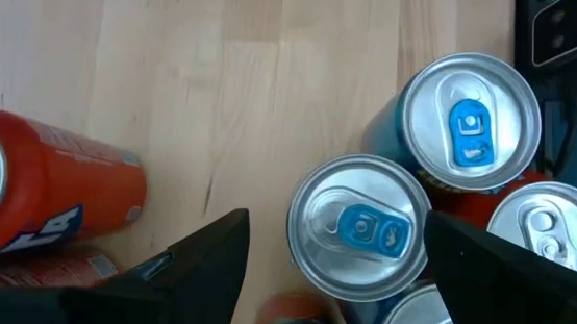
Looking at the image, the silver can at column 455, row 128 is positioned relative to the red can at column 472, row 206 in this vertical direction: up.
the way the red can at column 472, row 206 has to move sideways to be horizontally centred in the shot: left.
